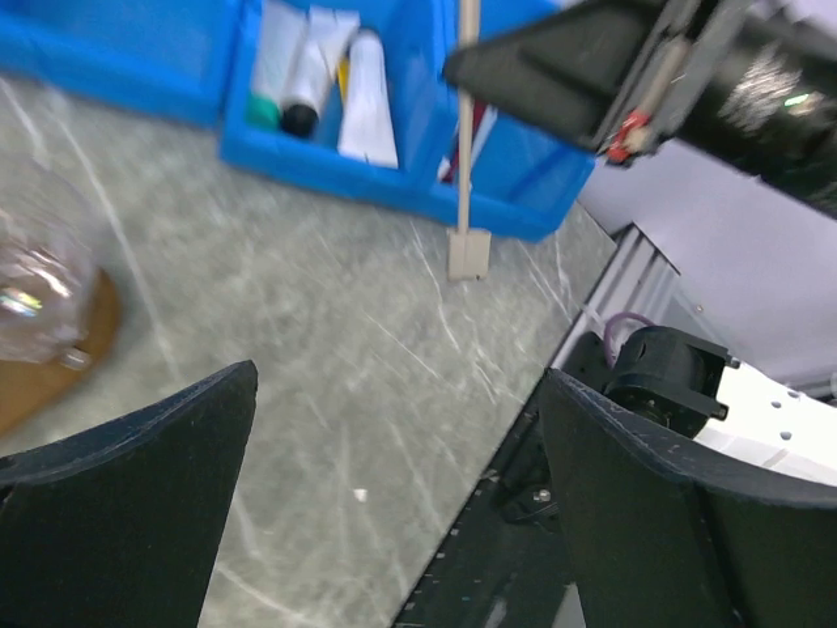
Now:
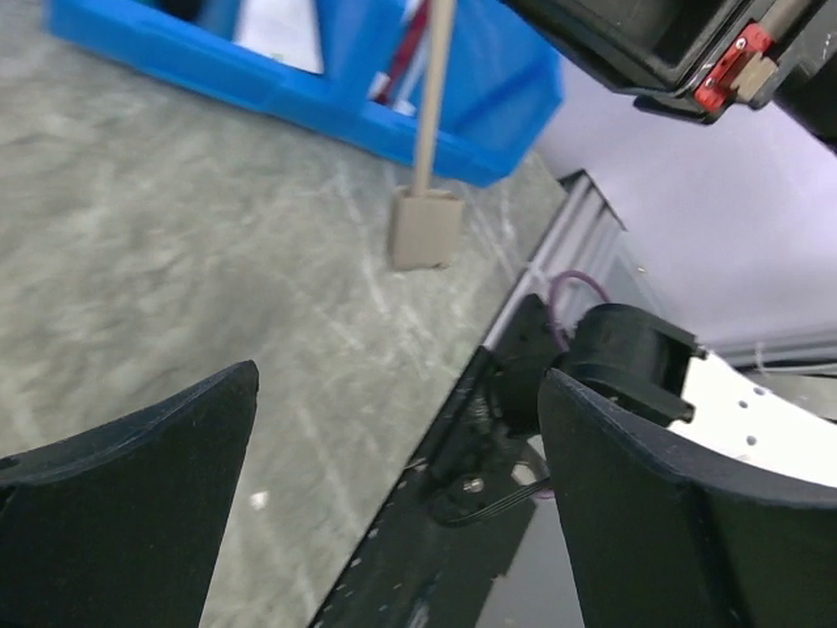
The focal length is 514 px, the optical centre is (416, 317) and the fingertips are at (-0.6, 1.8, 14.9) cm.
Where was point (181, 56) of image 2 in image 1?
[299, 165]
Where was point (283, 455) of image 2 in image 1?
[378, 460]
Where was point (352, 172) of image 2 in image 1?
[426, 238]
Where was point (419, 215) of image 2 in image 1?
[461, 247]
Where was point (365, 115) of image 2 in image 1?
[433, 194]
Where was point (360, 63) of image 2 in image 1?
[427, 155]
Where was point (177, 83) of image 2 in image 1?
[296, 184]
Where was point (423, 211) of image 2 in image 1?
[464, 244]
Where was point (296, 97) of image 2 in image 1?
[380, 185]
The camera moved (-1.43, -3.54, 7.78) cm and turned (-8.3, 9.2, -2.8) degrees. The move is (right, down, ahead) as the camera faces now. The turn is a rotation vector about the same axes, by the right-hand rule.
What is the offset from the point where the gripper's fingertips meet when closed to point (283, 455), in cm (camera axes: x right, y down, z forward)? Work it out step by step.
Same point in image 1: (378, 460)
Lens distortion: small
With the camera's turn undone = (378, 460) rotated by (8.3, -9.2, 2.8) degrees = (290, 381)
Parallax in y = 381 - 455 = -74 px
Pixels from centre = 381 - 317 = 64 px
Depth = (focal length * move down - pixels from centre * move ahead) / parallax = (514 * (-3.54) - 64 * 7.78) / (-74) = (-1819.56 - 497.92) / (-74) = -2317.48 / (-74) = 31.3 cm
Right of the camera = (x - centre x) * depth / focal length = (283 - 416) * 31.3 / 514 = -8.1 cm
Down from the camera = (y - centre y) * depth / focal length = (455 - 317) * 31.3 / 514 = 8.4 cm
From the fingertips = (right, down, depth) - fingertips = (-8.1, 8.4, 31.3) - (-0.6, 1.8, 14.9) = (-7.5, 6.6, 16.4) cm
If I closed now, would that point be between the fingertips? no
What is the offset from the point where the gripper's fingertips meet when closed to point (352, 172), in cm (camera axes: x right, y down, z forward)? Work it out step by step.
Same point in image 1: (426, 238)
Lens distortion: small
With the camera's turn undone = (426, 238) rotated by (8.3, -9.2, 2.8) degrees = (348, 157)
Parallax in y = 157 - 172 = -15 px
Pixels from centre = 157 - 317 = -160 px
Depth = (focal length * move down - pixels from centre * move ahead) / parallax = (514 * (-3.54) - (-160) * 7.78) / (-15) = (-1819.56 - (-1244.8)) / (-15) = -574.76 / (-15) = 38.3 cm
Right of the camera = (x - centre x) * depth / focal length = (352 - 416) * 38.3 / 514 = -4.8 cm
Down from the camera = (y - centre y) * depth / focal length = (172 - 317) * 38.3 / 514 = -10.8 cm
From the fingertips = (right, down, depth) - fingertips = (-4.8, -10.8, 38.3) - (-0.6, 1.8, 14.9) = (-4.2, -12.6, 23.4) cm
If I closed now, would that point be between the fingertips? no
